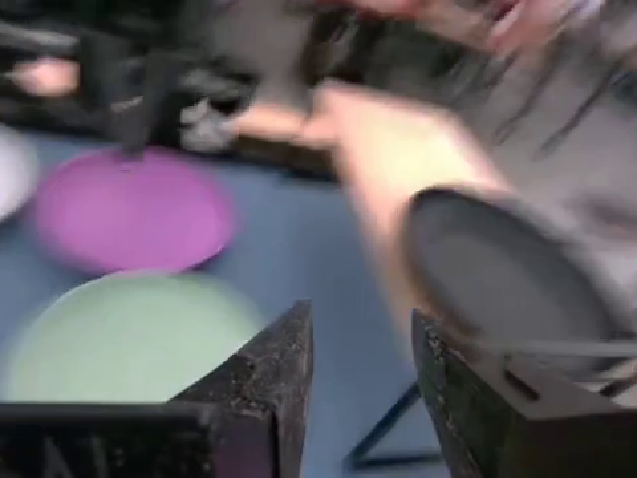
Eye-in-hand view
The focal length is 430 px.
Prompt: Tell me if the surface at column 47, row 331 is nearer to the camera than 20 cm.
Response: no

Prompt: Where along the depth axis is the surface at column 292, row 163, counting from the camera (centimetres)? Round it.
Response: The depth is 62 cm.

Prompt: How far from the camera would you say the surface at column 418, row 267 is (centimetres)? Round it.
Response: Looks like 31 cm.

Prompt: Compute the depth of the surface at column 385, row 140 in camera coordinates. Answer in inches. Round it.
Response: Roughly 18 in.

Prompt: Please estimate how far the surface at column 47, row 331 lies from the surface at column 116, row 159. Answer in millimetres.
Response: About 239 mm.

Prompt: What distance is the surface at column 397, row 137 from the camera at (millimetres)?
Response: The depth is 480 mm.

